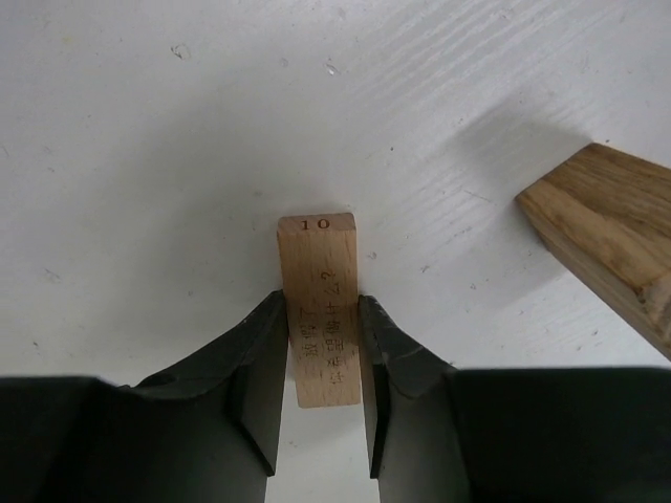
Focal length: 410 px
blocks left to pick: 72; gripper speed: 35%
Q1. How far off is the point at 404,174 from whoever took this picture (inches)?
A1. ~5.1 inches

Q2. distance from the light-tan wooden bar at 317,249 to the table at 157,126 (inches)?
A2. ~2.3 inches

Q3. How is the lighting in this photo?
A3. Rather dim, with soft shadows

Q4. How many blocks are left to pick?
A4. There are 72 blocks left to pick.

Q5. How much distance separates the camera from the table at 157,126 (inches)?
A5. ~4.7 inches

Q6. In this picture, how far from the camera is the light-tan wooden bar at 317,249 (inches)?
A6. ~5.0 inches

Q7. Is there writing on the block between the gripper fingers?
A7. Yes, the block has characters marked on it.

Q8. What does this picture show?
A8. Two black gripper fingers are on either side of a small wooden block with writing on it, on a scuffed whitish surface, with another wooden object at the right.

